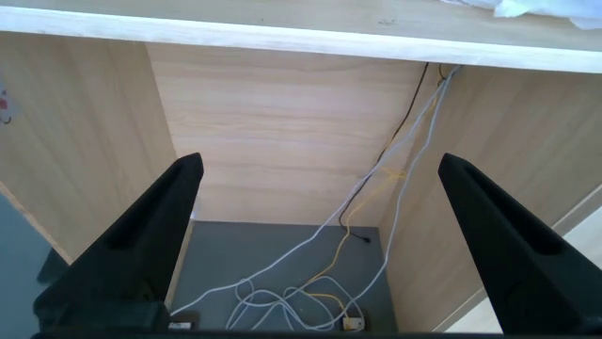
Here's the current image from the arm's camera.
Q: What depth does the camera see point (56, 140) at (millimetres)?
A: about 478 millimeters
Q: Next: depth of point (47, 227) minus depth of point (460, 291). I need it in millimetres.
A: about -227 millimeters
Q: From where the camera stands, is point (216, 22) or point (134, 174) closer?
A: point (216, 22)
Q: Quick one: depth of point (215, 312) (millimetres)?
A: about 1011 millimeters
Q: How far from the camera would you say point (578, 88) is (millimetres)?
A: about 440 millimeters
